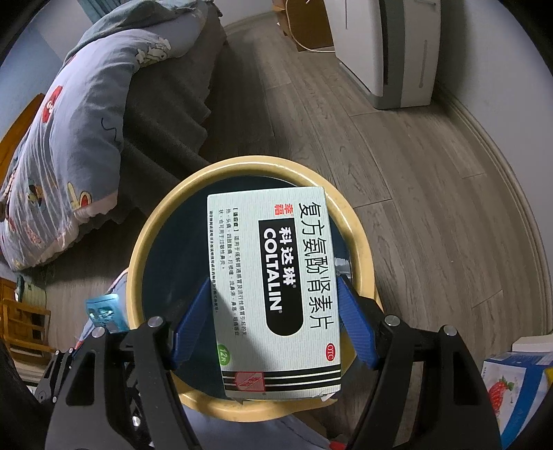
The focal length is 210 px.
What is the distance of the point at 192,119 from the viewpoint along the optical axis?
0.438 m

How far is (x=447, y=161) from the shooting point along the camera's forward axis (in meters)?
0.411

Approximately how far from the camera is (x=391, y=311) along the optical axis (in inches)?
13.43

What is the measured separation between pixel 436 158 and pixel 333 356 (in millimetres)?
578

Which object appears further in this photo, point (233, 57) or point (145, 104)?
point (233, 57)

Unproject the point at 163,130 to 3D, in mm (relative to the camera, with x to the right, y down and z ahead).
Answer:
(-197, -173, 316)

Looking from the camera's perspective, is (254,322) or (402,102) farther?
(402,102)

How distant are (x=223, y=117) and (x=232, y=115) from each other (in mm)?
36

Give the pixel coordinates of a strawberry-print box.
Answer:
[508, 391]

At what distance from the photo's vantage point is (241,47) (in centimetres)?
112.8

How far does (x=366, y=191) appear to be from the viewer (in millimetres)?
453

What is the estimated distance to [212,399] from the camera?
13.7 cm

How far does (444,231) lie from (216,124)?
805 mm

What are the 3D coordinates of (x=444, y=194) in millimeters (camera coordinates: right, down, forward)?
(415, -80, 388)

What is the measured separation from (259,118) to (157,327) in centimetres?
72.2

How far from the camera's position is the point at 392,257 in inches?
15.05

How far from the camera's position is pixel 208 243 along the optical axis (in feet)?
0.379

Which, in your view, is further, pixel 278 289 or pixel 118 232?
pixel 118 232
